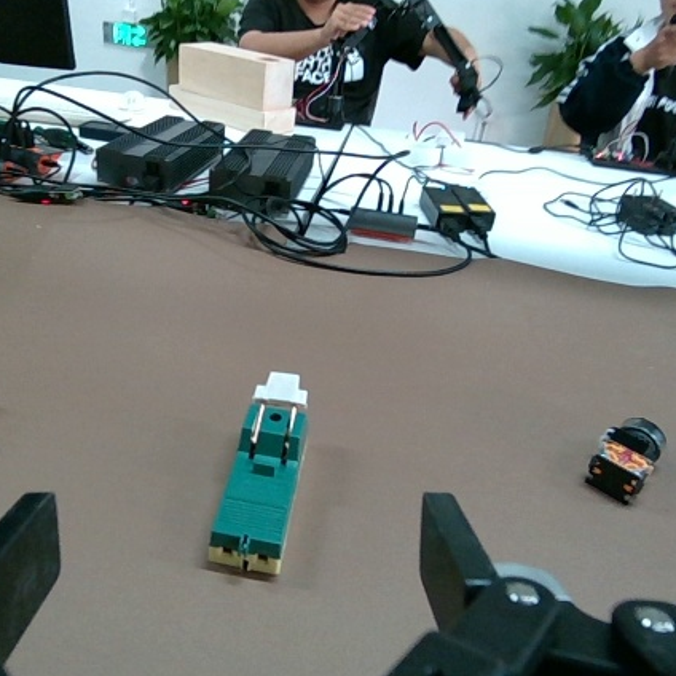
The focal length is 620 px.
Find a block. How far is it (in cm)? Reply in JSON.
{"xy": [225, 72], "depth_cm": 129.8}
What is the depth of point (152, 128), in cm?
102.6
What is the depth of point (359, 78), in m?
1.78
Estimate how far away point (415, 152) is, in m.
1.20
